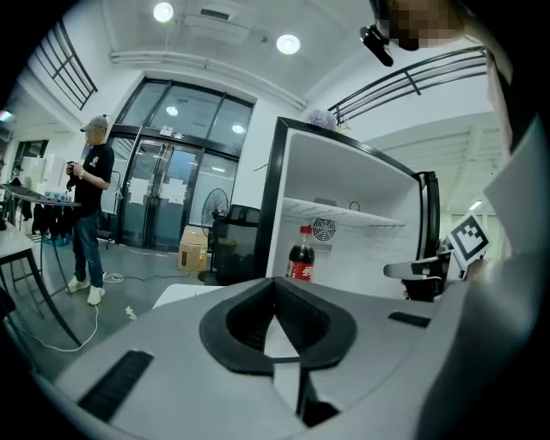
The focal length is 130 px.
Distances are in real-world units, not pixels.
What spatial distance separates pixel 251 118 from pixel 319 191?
3735 mm

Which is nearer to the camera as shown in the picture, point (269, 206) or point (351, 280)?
point (269, 206)

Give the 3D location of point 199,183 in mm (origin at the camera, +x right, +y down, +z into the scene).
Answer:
(-1758, -800, 2782)

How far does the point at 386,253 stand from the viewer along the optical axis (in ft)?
1.04

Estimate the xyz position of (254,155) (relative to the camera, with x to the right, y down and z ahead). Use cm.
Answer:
(-47.9, -156.0, 305.1)

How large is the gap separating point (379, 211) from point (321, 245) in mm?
235

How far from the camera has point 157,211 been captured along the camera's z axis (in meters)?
2.38

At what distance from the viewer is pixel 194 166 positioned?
8.897 ft

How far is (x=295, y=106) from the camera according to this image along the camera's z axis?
136.16 inches

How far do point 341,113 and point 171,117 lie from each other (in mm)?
4009

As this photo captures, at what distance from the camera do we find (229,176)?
10.055 feet

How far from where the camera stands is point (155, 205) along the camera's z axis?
2348mm

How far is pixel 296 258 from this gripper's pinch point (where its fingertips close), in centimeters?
18.8

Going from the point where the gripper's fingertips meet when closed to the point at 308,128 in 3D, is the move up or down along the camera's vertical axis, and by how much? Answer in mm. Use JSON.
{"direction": "up", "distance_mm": 216}

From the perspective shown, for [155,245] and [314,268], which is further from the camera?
[155,245]

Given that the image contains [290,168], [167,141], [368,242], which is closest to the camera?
[290,168]

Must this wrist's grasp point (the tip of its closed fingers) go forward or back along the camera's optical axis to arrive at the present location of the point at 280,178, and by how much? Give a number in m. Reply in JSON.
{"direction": "forward", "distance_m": 0.084}

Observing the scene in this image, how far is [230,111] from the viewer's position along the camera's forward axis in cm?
294.3

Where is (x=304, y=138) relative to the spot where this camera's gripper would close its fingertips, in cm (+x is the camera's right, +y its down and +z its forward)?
(4.8, -19.7, 10.2)

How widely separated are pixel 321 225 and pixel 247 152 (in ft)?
10.29

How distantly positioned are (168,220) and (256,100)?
4.03 meters

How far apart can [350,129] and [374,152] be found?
2468 millimetres

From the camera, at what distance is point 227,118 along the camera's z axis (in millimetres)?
2919

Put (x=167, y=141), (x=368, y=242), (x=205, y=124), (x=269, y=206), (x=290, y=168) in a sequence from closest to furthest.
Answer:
(x=269, y=206) < (x=290, y=168) < (x=368, y=242) < (x=167, y=141) < (x=205, y=124)

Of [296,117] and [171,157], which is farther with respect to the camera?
[296,117]

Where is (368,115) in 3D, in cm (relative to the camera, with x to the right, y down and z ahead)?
(160.3, -173.0, 156.6)

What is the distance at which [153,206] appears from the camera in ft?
7.60
